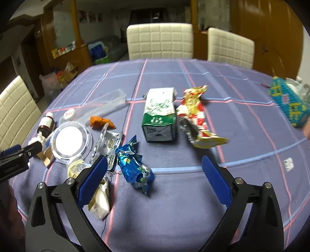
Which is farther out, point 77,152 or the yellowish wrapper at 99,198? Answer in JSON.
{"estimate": "point 77,152"}
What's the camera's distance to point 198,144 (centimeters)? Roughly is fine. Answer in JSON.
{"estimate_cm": 13}
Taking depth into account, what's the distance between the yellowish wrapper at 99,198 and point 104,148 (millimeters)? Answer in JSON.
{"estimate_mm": 82}
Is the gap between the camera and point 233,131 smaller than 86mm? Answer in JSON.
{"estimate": false}
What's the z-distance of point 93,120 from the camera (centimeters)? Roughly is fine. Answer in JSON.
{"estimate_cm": 20}
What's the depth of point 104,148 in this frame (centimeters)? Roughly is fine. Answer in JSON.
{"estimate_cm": 18}
